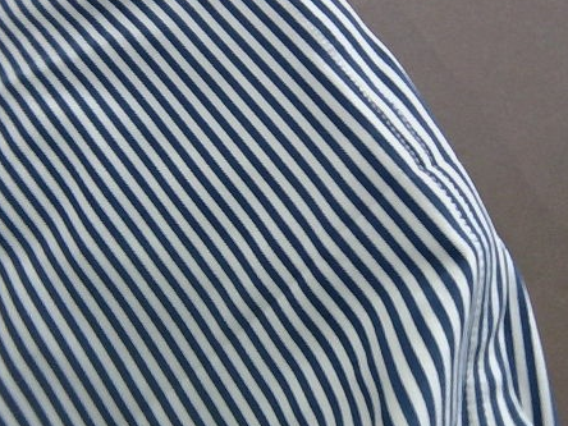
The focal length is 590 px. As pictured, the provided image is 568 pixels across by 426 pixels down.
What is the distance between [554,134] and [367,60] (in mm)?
76

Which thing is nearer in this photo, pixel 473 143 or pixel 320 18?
pixel 473 143

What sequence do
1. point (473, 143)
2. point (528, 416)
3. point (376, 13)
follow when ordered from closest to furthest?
point (528, 416) < point (473, 143) < point (376, 13)

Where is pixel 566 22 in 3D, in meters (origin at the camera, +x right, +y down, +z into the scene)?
(0.109, -0.074, 0.227)

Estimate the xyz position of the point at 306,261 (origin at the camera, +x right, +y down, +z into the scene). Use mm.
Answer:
(8, 17, 205)

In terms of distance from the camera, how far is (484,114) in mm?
221

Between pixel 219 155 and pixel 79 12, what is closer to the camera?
pixel 219 155

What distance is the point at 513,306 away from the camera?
0.617 feet

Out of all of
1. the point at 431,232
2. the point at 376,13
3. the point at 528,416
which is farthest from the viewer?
the point at 376,13

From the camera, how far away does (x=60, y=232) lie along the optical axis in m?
0.22

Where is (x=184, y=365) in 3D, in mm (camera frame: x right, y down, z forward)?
(-34, 52, 200)

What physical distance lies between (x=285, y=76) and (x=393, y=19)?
0.05 m

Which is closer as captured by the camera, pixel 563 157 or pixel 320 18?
pixel 563 157

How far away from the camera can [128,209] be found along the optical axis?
0.22m

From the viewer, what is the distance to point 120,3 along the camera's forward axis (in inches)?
10.18

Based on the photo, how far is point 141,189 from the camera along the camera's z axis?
0.737 feet

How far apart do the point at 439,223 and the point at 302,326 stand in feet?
0.19

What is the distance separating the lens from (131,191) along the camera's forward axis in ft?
0.74

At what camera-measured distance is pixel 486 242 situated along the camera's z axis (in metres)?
0.19

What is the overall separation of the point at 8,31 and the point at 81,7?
0.110 feet

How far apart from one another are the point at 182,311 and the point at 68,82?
0.358ft

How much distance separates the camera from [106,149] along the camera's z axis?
0.23 metres

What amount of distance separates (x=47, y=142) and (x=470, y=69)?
0.546 ft
